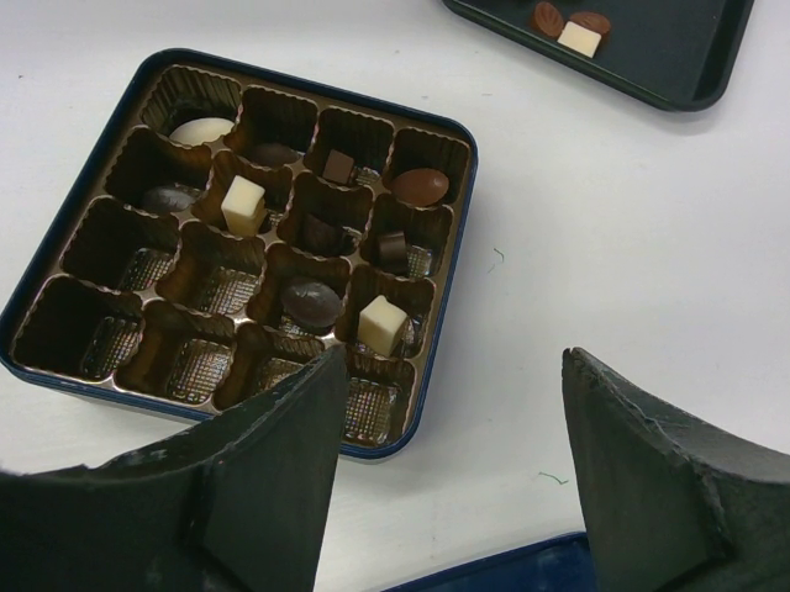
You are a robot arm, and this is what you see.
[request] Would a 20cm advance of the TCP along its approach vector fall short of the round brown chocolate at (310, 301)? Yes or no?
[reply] No
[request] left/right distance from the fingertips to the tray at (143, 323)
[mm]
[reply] For the tray at (143, 323): 144mm to the left.
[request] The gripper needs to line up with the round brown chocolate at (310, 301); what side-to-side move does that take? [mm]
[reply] Something like 78mm to the left.
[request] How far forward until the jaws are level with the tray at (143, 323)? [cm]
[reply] 6.4cm from the fingertips.
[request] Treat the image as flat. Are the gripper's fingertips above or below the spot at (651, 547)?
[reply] The gripper's fingertips appear above the spot at (651, 547) in the image.
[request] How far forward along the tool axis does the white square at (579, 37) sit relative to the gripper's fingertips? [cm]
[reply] 30.7cm forward.
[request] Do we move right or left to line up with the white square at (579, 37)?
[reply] For the white square at (579, 37), it's right.
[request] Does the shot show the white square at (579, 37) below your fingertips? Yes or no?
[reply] No.
